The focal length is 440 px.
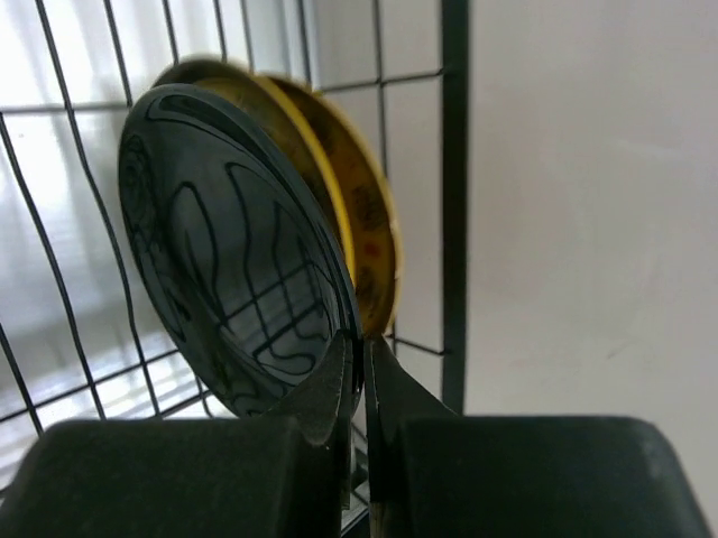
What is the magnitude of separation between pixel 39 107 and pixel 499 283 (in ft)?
0.86

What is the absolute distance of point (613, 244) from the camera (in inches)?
8.96

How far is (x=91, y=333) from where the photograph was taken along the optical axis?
23.3 centimetres

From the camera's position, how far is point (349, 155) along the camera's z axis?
6.81 inches

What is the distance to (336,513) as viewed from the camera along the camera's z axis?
0.06 meters

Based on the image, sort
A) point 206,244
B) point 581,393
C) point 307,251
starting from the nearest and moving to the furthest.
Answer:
1. point 307,251
2. point 206,244
3. point 581,393

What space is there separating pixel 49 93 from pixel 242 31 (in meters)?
0.11

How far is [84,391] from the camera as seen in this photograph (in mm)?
237

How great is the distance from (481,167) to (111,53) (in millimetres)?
205

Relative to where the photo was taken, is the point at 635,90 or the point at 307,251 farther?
the point at 635,90

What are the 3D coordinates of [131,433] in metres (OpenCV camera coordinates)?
(-0.018, 0.012, 0.033)

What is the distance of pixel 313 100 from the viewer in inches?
6.77

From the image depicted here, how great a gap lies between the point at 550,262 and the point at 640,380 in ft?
0.26

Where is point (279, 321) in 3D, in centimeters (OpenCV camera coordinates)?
(-3.6, 1.9, 18.2)

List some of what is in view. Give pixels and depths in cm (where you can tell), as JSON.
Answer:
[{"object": "upright black plate", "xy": [226, 269], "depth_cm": 18.9}, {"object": "rack wire post", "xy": [452, 202]}]

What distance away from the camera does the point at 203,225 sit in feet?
0.61

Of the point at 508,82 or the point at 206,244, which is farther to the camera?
the point at 508,82

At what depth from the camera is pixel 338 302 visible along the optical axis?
145mm
